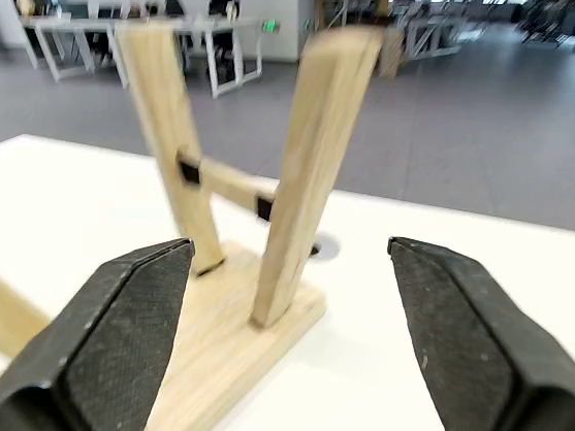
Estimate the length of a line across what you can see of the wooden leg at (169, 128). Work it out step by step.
True size: about 20.4 cm
Edge pixels: (143, 26), (206, 269)
Apparent size = sqrt((206 - 143)^2 + (269 - 26)^2) = 251 px
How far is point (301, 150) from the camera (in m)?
0.152
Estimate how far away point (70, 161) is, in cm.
56.4
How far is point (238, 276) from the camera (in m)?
0.311
